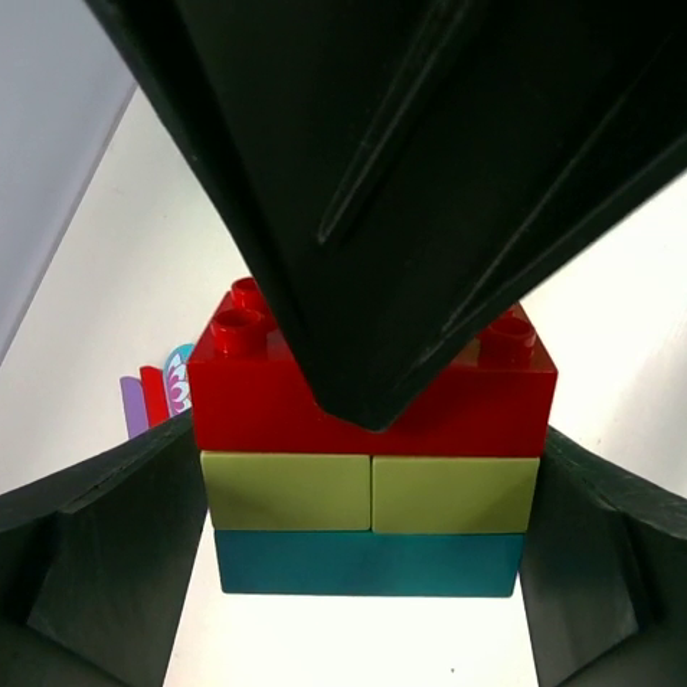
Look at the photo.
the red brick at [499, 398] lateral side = right
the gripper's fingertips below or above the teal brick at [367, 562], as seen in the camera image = above
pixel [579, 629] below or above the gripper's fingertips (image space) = below
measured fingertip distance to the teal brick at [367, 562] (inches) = 1.7
